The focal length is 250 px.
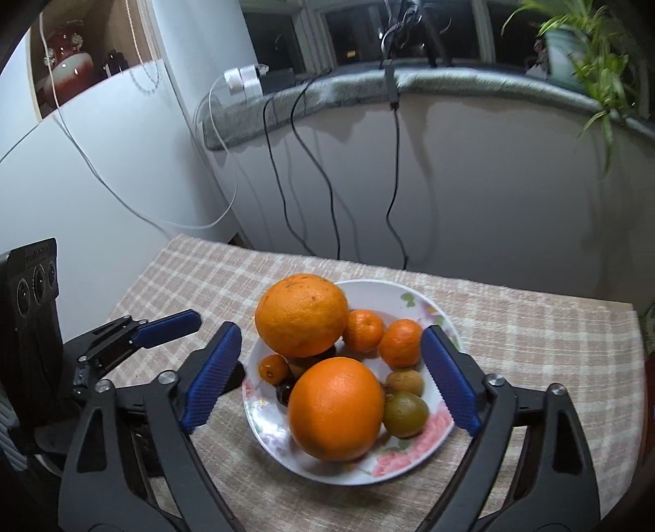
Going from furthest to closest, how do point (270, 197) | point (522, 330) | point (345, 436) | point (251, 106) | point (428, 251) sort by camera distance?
1. point (270, 197)
2. point (428, 251)
3. point (251, 106)
4. point (522, 330)
5. point (345, 436)

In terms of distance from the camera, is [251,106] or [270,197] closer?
[251,106]

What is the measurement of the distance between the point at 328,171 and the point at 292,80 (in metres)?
0.20

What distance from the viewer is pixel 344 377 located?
0.14 meters

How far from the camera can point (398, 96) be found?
28.6 centimetres

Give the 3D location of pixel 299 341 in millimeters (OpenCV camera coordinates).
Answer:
(-21, 57, 166)

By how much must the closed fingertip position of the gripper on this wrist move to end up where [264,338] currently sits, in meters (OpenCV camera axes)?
(-0.050, 0.024, 0.049)

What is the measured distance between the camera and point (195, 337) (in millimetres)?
273

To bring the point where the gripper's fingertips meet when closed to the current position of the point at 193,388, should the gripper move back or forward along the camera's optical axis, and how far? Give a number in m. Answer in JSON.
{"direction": "back", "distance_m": 0.064}

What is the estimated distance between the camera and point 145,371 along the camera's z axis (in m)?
0.24

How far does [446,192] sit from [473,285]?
7.27 inches

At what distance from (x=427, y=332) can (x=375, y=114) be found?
1.072 feet

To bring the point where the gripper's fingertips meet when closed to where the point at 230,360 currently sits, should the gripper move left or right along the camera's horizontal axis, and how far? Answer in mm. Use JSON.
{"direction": "left", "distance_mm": 44}

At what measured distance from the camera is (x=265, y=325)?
0.17 meters

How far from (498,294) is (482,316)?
0.118 ft

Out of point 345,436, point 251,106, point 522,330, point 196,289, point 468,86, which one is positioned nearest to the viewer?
point 345,436

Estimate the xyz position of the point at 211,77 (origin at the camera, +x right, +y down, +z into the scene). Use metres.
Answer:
(-0.298, -0.456, 0.464)

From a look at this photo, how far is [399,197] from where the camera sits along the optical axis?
0.41 metres

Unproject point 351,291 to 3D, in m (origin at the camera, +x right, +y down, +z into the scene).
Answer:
(0.021, 0.032, 0.238)

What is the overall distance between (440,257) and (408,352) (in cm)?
33.8

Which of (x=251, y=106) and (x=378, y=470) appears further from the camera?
(x=251, y=106)

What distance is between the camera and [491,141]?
0.27 meters

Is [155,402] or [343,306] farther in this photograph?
[343,306]

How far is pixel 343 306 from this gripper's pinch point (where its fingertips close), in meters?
0.06

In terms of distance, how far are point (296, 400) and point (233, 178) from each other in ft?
1.74

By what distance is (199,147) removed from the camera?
1.631 feet

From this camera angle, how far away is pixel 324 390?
0.14 meters
